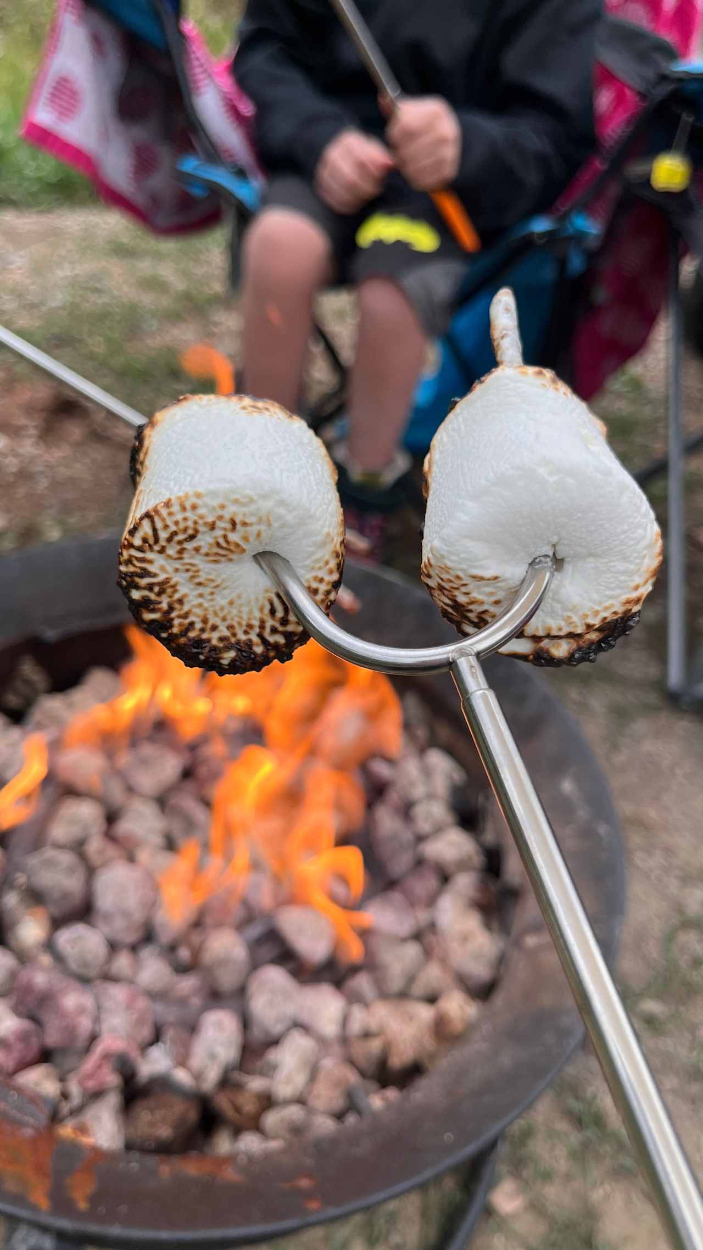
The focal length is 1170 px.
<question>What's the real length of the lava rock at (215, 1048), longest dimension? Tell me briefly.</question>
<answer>Looks like 5.0 cm.</answer>
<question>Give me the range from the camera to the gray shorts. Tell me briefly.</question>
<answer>Approximately 101.0 cm.</answer>
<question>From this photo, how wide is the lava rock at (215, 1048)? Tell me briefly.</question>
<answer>Something like 3.0 cm.</answer>
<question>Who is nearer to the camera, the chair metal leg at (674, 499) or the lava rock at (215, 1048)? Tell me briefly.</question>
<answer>The closer one is the lava rock.</answer>
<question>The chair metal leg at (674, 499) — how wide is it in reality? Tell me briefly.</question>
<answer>It measures about 1.4 cm.</answer>
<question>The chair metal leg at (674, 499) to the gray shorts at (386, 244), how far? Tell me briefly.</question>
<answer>Close to 36.1 cm.</answer>
